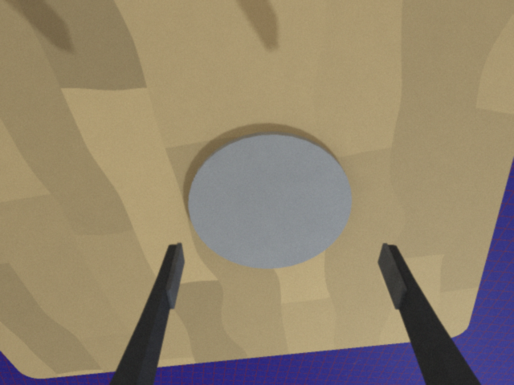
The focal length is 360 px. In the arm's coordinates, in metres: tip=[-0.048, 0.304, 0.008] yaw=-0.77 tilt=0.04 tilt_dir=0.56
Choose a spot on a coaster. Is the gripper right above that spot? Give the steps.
Coaster: pixel (270, 200)
Going straight down, the gripper lands at: (274, 179)
Gap right in the picture ≈ -0.002 m
Gap up in the picture ≈ -0.013 m
Picture right, in the arm's axes = (cos(yaw), sin(yaw)) = (cos(-0.77), sin(-0.77)) = (0.718, -0.696)
Picture up, in the arm's axes = (-sin(yaw), cos(yaw)) = (0.696, 0.718)
Move = gap right * picture right + gap up * picture up = -0.002 * (0.718, -0.696) + (-0.013) * (0.696, 0.718) = (-0.010, -0.008) m
Goal = tip + move = (-0.048, 0.304) + (-0.010, -0.008) = (-0.058, 0.296) m
Length of the move = sqrt((-0.010)^2 + (-0.008)^2) = 0.013 m
Lined up (within 0.02 m)? 0.013 < 0.02, so yes
